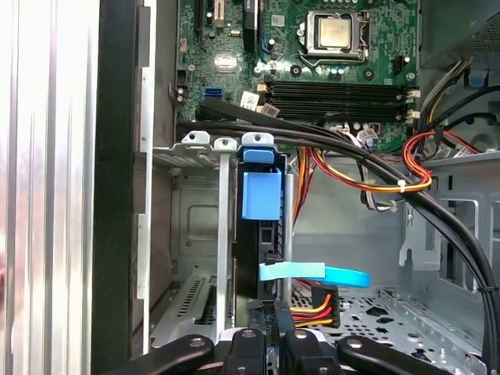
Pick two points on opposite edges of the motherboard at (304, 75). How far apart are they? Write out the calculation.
True size ≈ 24.3 cm
Edge pixels: (177, 75), (416, 75)
Apparent size = 416 - 177 = 239 px
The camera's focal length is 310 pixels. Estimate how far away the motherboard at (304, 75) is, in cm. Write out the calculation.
Distance = focal length · true size / apparent size = 310 · 24.3 / 239 = 31.5 cm
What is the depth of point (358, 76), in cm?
31.4
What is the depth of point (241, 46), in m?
0.312
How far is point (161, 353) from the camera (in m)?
0.096
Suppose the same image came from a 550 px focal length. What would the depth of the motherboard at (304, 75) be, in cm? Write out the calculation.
Distance = focal length · true size / apparent size = 550 · 24.3 / 239 = 55.9 cm
